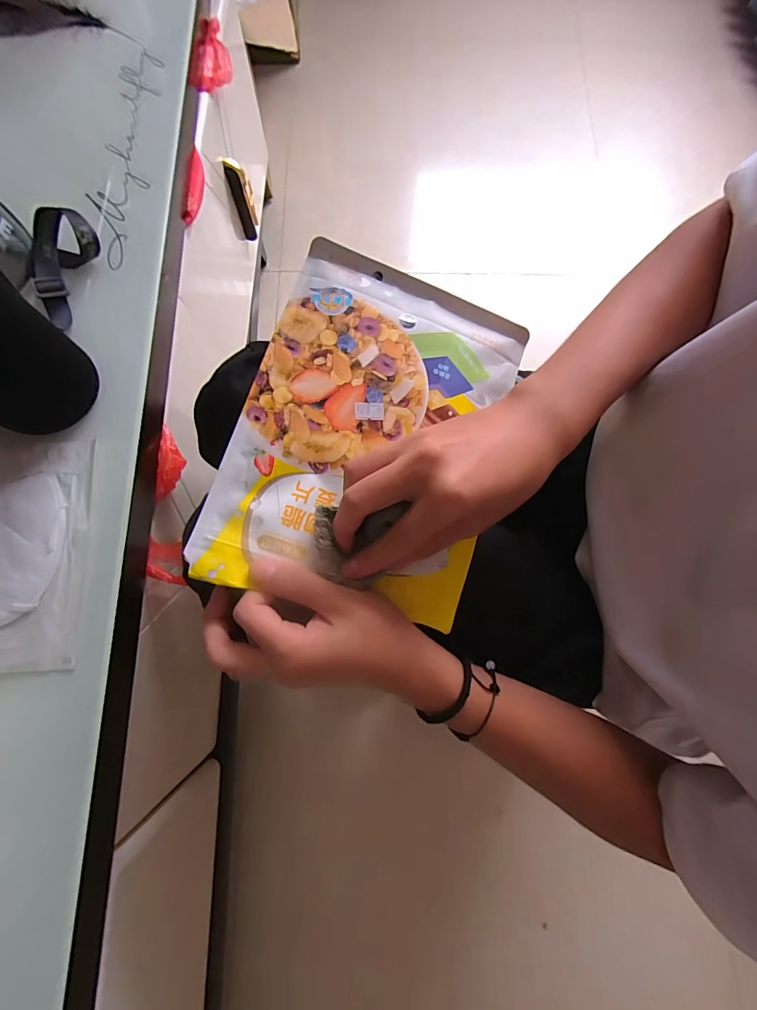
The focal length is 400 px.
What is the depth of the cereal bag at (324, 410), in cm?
28.7
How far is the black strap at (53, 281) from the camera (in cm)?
37.5
